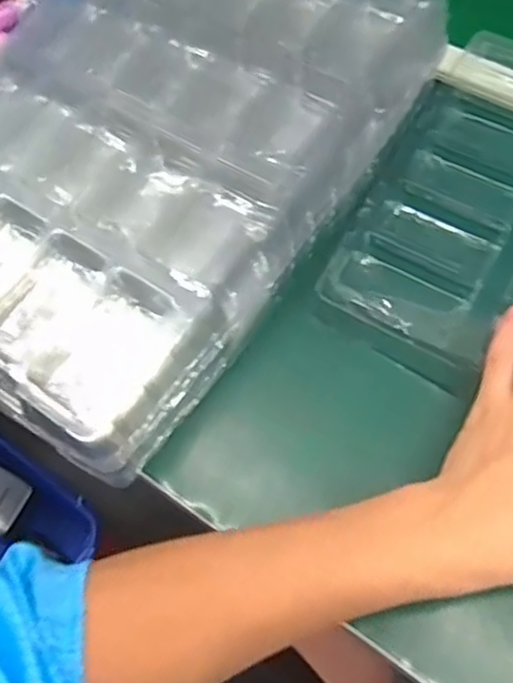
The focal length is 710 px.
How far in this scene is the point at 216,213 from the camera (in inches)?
18.90

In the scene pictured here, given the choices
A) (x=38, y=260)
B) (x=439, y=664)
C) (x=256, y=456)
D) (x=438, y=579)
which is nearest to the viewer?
(x=438, y=579)

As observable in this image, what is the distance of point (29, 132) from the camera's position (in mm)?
512

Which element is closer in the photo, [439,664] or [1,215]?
[439,664]

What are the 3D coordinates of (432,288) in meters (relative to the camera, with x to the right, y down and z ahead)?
(0.121, -0.039, 0.494)

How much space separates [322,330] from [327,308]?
1.6cm

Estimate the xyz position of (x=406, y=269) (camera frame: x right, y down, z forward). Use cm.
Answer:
(10.5, -5.3, 49.9)

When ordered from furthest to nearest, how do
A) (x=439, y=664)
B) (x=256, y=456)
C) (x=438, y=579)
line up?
1. (x=256, y=456)
2. (x=439, y=664)
3. (x=438, y=579)

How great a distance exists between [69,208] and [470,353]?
0.903ft

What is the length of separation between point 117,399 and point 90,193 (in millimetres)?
158

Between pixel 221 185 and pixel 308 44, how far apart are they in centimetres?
13.1

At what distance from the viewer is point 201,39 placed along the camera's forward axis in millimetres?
525

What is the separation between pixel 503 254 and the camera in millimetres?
484

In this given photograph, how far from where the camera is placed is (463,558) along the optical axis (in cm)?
37.0

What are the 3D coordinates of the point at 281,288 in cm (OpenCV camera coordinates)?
(1.7, -3.9, 49.2)

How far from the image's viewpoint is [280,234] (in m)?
0.45

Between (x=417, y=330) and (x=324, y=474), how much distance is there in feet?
0.38

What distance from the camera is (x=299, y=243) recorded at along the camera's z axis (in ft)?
1.54

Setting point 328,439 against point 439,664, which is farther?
point 328,439

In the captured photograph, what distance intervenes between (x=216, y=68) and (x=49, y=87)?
0.13m

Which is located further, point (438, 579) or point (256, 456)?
point (256, 456)

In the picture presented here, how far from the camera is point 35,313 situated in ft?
1.47

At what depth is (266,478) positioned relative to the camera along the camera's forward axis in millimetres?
495
